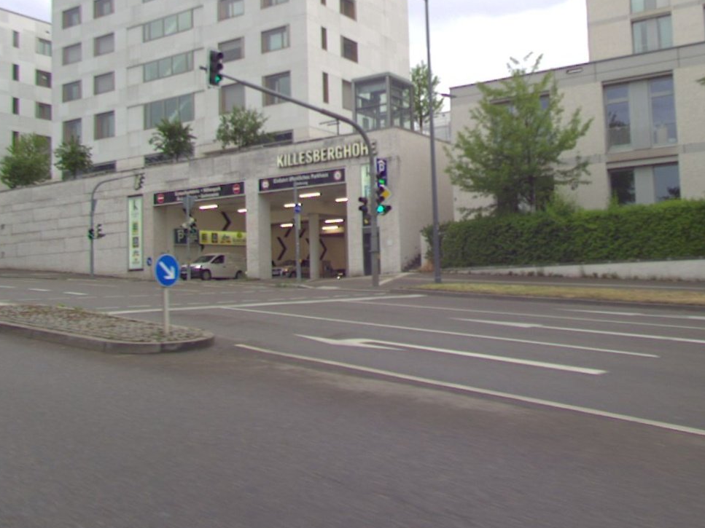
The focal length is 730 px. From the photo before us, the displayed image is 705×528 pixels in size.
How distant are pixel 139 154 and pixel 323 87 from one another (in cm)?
1567

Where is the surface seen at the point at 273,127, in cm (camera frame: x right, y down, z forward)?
(-495, -849, 4651)

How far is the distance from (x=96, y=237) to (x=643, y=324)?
124 feet

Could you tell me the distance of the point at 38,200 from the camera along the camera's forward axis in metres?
52.2

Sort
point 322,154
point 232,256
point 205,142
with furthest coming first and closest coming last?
point 205,142 > point 232,256 > point 322,154

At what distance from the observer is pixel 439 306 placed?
16414mm

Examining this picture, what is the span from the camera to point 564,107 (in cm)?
3048

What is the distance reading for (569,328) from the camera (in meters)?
11.3

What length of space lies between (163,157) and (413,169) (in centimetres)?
2260

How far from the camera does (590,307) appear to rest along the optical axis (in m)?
15.7

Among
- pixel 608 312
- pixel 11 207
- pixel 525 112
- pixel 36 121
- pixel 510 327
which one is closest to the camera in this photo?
pixel 510 327

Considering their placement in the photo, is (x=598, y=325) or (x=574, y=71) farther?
(x=574, y=71)

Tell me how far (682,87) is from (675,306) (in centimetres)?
1642

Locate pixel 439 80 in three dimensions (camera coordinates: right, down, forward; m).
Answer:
(5.40, -10.94, 43.78)

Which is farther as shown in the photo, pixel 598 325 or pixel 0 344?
pixel 598 325

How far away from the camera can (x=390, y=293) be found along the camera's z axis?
21.4m

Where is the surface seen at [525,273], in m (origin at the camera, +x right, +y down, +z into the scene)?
(6.19, 0.35, 25.52)

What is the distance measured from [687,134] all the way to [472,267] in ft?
32.9

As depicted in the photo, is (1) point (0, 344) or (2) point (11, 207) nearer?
(1) point (0, 344)

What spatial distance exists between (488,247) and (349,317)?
1465cm

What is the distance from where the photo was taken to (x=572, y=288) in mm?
19428

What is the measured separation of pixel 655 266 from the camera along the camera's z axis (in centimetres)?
2179

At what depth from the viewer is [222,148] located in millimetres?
43955
